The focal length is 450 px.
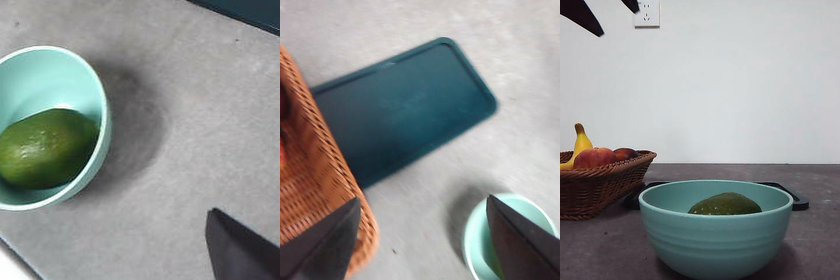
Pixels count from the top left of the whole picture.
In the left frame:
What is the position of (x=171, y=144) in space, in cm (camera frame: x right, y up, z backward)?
(2.2, -0.4, -33.6)

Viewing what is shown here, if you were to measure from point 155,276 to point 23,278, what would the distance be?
10.1 centimetres

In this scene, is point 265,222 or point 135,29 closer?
point 265,222

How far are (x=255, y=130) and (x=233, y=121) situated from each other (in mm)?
16

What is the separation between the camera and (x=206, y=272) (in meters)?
0.31

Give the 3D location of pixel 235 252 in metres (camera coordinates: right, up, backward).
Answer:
(0.021, -0.025, -0.106)

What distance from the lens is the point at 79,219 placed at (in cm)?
34.1

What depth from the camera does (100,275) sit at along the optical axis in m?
0.33

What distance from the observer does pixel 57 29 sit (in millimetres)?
393

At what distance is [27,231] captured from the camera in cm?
35.1

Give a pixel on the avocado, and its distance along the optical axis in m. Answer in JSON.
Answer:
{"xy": [45, 146], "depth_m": 0.305}

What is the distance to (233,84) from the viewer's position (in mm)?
334

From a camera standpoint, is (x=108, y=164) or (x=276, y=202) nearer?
(x=276, y=202)

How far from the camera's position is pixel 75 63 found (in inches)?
12.59

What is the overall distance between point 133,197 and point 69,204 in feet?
0.17

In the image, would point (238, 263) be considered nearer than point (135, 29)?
Yes

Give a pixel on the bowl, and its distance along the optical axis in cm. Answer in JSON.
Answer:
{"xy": [16, 89], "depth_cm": 35.3}

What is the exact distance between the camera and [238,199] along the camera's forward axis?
0.31 metres

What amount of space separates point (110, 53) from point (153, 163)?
10.1 centimetres
